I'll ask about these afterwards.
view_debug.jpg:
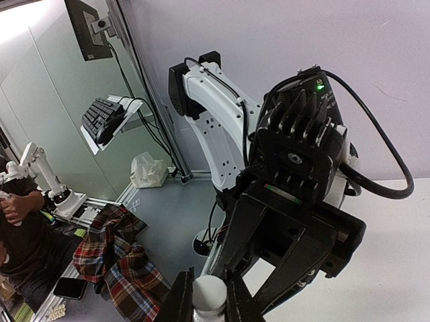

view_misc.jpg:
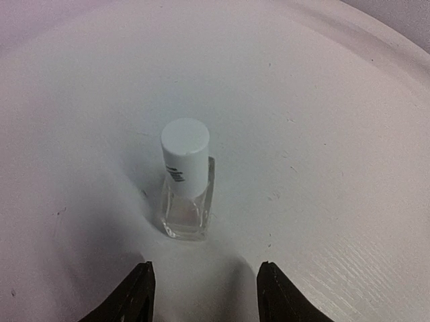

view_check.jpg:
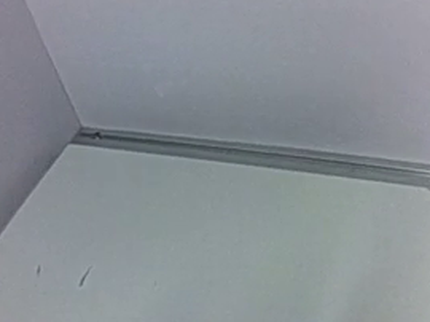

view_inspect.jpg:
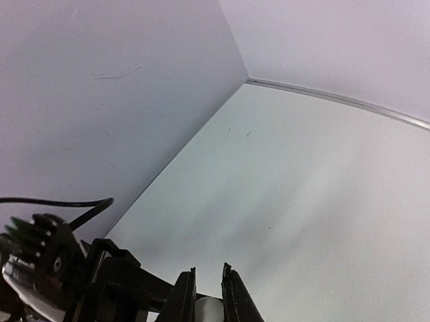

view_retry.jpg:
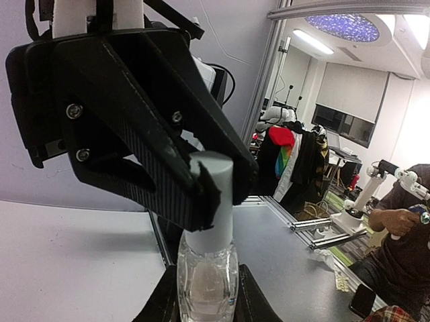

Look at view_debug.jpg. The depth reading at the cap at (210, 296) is 8 cm.
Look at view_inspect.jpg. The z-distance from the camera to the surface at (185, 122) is 68 cm.
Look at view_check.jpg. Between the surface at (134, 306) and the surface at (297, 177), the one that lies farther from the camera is the surface at (297, 177).
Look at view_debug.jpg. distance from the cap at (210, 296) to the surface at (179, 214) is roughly 68 cm
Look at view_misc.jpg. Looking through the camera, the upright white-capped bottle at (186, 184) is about 8 cm away.
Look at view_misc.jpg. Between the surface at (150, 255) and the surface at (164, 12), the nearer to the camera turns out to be the surface at (150, 255).
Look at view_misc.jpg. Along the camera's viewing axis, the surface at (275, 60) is 22 cm out.
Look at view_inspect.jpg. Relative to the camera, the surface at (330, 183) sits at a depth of 41 cm.
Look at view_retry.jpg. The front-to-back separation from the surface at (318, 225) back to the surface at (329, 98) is 387 cm.
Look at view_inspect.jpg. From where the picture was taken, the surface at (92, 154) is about 51 cm away.
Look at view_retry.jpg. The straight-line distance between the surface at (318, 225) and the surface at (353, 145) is 425 cm.
